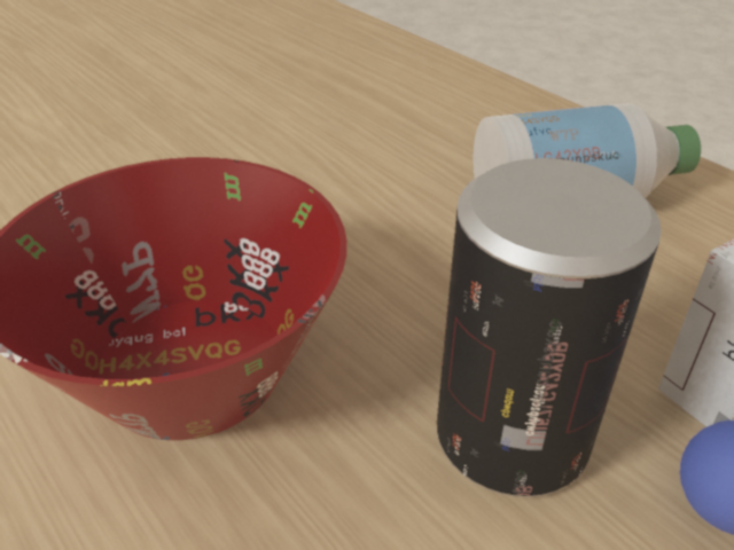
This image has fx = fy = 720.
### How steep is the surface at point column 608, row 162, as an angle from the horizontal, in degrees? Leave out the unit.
62

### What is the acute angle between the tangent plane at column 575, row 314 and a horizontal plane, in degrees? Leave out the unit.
90

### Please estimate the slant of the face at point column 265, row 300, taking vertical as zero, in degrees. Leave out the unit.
25

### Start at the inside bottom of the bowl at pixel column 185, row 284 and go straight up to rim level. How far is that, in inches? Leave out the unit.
2.6

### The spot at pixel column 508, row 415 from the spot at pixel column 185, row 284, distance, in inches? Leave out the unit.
7.4

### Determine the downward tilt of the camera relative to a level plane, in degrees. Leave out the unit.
39

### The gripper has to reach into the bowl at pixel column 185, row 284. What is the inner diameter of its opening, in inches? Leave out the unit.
5.7

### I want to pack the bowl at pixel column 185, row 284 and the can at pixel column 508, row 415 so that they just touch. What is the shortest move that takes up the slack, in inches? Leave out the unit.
1.7

